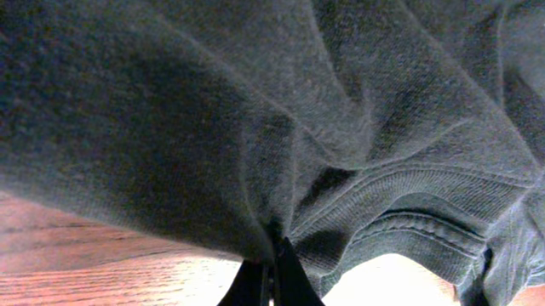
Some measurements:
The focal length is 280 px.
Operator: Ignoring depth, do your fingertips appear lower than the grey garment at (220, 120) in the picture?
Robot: Yes
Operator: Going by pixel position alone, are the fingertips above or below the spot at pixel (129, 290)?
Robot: Above
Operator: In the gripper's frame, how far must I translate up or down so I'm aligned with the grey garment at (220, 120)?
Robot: 4.6 centimeters up
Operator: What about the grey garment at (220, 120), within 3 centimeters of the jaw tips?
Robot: No
